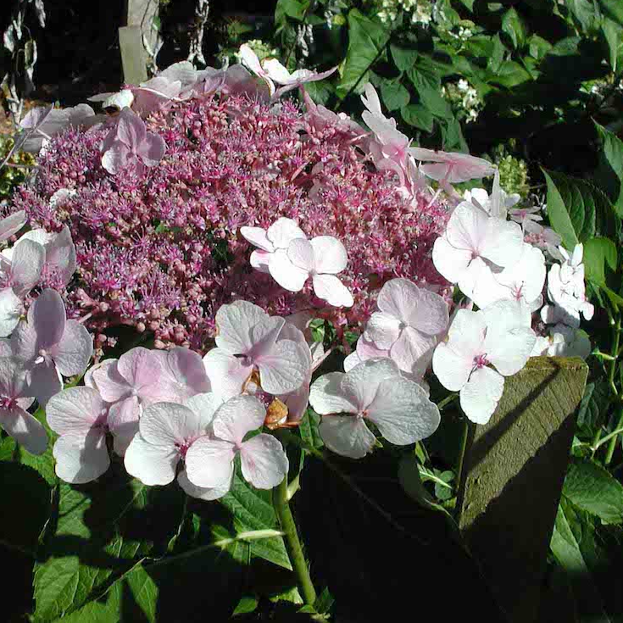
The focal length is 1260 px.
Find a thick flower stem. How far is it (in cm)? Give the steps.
Location: (293, 543)
Opposite edges: (279, 484), (310, 605)
Apparent span = sqrt((310 - 279)^2 + (605 - 484)^2) = 125 px
Physical span ≈ 4.5 cm
Distance = focal length * physical span / apparent span = 1260 * 4.5 / 125 = 45.4 cm
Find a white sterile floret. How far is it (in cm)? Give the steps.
Location: (372, 405)
Opposite edges: (312, 405), (438, 409)
Apparent span = sqrt((438 - 312)^2 + (409 - 405)^2) = 126 px
Physical span ≈ 3.7 cm
Distance = focal length * physical span / apparent span = 1260 * 3.7 / 126 = 37.0 cm
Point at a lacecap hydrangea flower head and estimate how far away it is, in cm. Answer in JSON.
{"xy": [238, 285], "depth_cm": 40.1}
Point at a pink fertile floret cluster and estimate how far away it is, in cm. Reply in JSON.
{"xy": [205, 209], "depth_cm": 40.9}
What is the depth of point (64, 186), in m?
0.437
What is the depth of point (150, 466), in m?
0.367
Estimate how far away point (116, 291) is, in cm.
39.4
